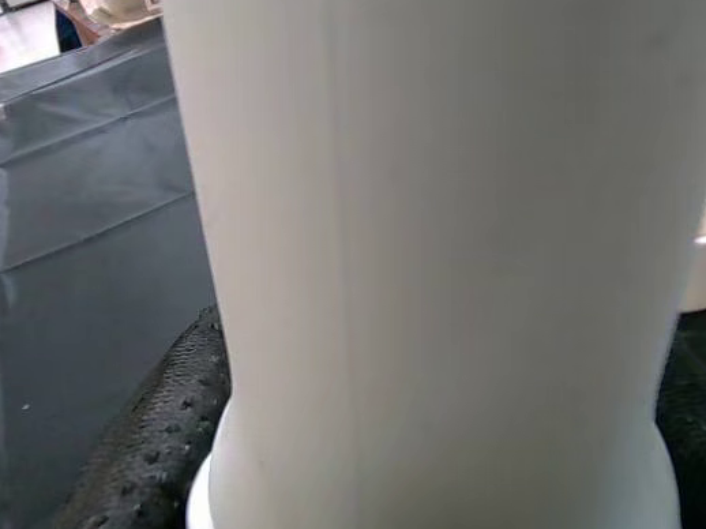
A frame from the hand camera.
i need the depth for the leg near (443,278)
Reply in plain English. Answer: Looks like 2.0 inches.
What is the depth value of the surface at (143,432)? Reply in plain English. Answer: It's roughly 2.4 inches from the lens.
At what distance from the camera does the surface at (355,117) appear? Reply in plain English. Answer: The depth is 1.8 inches.
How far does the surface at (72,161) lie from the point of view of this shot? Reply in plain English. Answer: It's 18.4 inches away.
